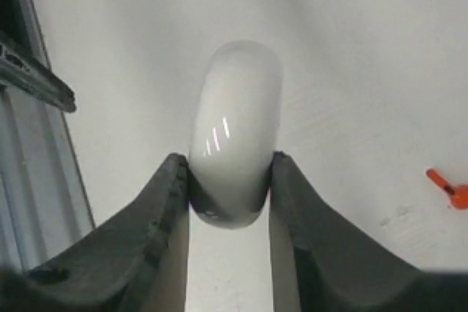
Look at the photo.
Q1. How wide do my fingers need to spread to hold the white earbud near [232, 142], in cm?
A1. 1.9 cm.

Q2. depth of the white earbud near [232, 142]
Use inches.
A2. 5.2 in.

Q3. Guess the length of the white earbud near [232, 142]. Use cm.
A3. 4.5 cm.

